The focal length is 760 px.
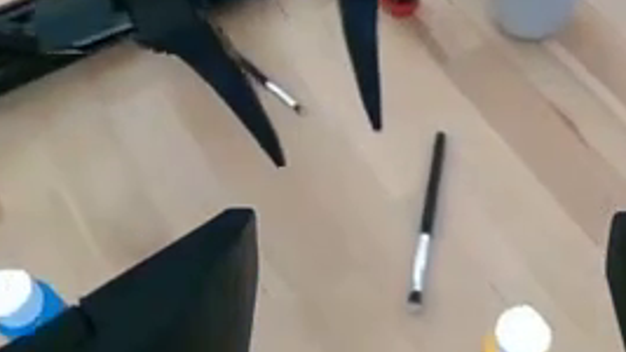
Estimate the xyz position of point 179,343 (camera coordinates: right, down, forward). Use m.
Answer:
(-0.013, 0.016, 0.077)

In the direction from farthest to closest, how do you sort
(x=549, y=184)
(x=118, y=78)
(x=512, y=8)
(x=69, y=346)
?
1. (x=118, y=78)
2. (x=512, y=8)
3. (x=549, y=184)
4. (x=69, y=346)

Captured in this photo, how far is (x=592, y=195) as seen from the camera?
51.4 cm

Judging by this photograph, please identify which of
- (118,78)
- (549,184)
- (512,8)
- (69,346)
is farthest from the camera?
(118,78)

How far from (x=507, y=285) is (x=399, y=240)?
0.249 ft

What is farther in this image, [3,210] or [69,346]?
[3,210]

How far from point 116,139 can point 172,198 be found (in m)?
0.071

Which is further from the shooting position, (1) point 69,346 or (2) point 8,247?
(2) point 8,247

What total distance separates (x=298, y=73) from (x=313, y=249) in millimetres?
151

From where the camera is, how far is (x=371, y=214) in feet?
1.718

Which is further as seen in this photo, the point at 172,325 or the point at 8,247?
the point at 8,247

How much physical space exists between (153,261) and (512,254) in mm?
439

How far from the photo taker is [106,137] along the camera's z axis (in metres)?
0.579

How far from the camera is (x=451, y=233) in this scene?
511mm

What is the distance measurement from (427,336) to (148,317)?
0.420m

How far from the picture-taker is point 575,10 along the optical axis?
1.977 feet

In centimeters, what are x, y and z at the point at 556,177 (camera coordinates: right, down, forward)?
(17.2, 0.1, 52.5)

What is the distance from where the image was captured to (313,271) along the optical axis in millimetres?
508

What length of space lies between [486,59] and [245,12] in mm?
204

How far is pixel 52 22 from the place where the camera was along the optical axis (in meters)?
0.299

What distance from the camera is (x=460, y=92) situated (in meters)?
0.569

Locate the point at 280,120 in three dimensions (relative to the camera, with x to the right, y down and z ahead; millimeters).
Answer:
(-23, -42, 572)

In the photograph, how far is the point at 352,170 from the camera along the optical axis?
544 millimetres
